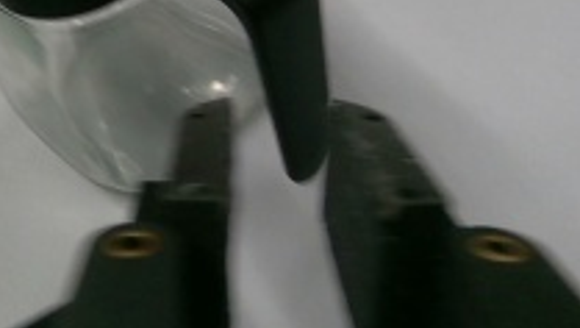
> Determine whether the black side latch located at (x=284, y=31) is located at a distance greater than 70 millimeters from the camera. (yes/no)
yes
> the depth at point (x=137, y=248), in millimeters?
70 millimeters or so.
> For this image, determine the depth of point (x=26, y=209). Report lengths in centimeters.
Roughly 16.3 centimeters from the viewpoint.
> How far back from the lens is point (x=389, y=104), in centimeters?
It's roughly 18.3 centimeters from the lens.
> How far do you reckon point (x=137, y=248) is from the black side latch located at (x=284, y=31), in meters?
I get 0.060 meters.
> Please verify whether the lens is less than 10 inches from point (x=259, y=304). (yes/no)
yes
